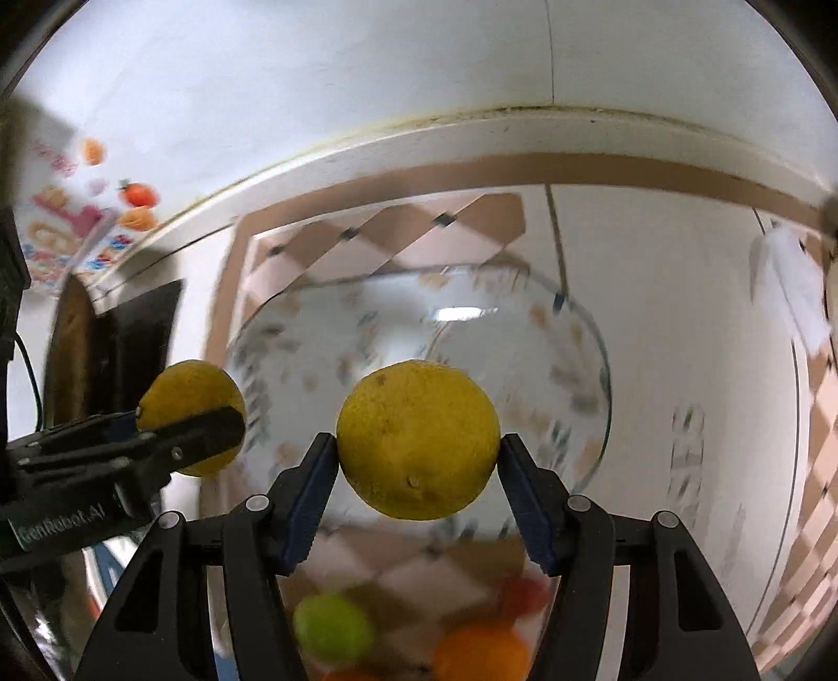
Measured from the camera, the large yellow fruit at (417, 426) is 9.4 centimeters away.
Measured across, the large yellow fruit at (417, 426) comes to 5.4 centimeters.
